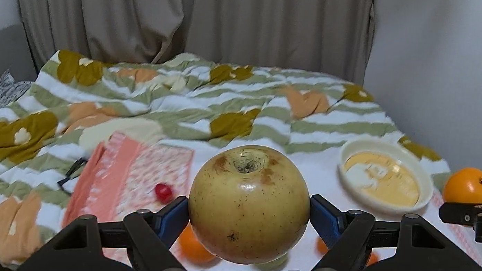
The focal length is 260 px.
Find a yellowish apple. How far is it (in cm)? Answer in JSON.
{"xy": [248, 203], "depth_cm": 11.8}
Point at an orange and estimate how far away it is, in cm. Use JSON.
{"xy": [470, 185], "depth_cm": 16.3}
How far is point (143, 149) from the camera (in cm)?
49.0
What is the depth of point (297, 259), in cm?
31.3
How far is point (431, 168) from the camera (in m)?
0.631
